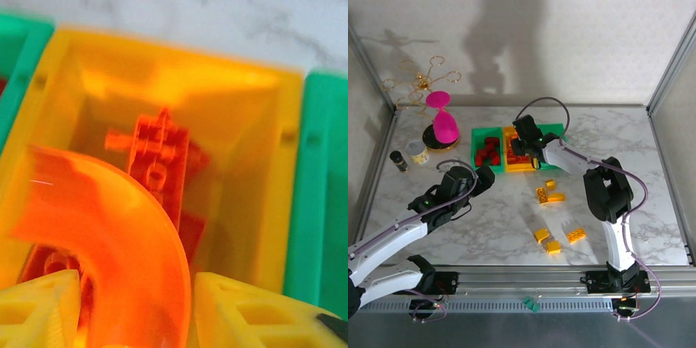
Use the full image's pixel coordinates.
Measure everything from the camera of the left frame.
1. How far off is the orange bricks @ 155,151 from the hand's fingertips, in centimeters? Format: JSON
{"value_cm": 8.0}
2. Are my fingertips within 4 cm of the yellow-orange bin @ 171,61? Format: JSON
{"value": false}
